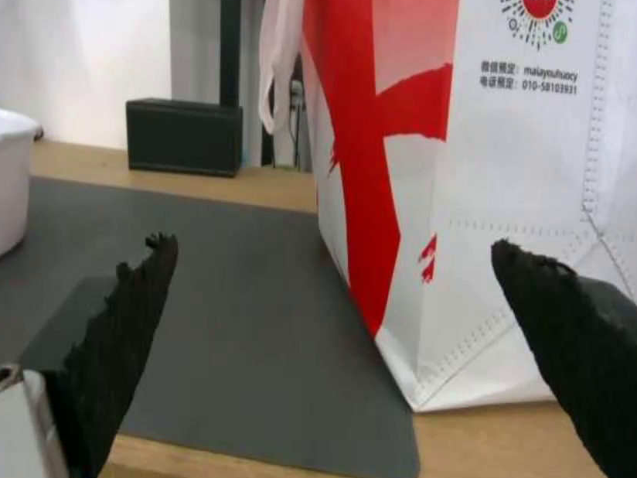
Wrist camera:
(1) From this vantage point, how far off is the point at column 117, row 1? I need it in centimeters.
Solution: 78.2 centimeters
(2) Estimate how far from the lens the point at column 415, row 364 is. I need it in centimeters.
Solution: 24.5 centimeters
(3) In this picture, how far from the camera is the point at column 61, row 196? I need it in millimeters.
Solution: 533 millimeters
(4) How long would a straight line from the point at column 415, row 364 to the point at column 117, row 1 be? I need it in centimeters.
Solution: 84.6 centimeters
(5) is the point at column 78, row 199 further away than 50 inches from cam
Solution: No
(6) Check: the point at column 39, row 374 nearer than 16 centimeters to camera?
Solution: Yes
